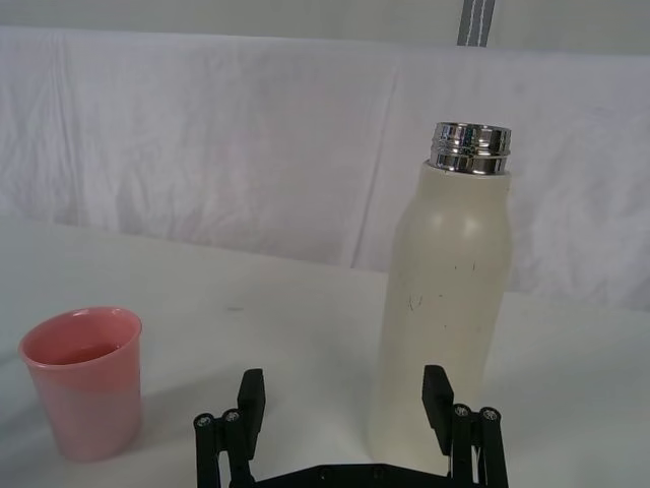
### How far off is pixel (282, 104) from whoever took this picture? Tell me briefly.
Roughly 0.585 metres.

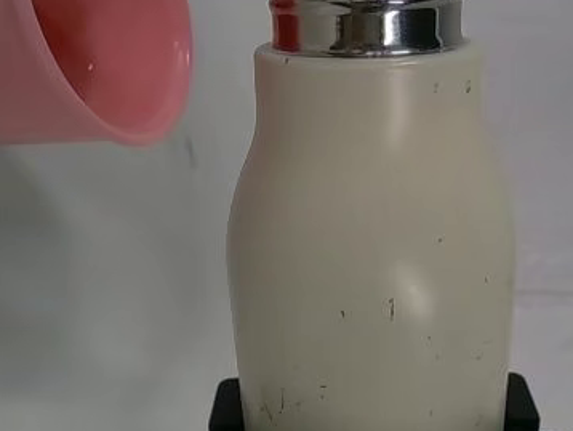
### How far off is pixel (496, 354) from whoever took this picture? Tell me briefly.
Roughly 0.138 metres.

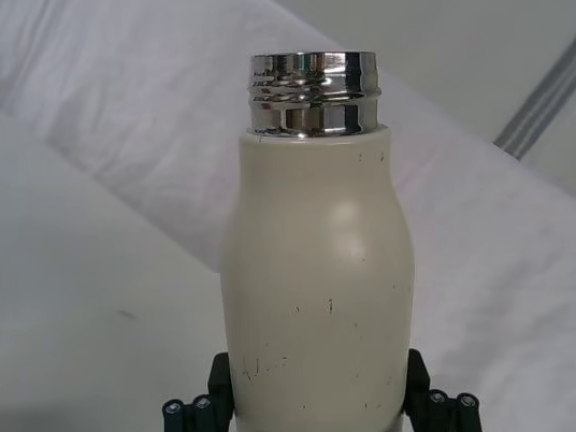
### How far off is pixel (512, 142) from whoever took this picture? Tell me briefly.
Roughly 0.685 metres.

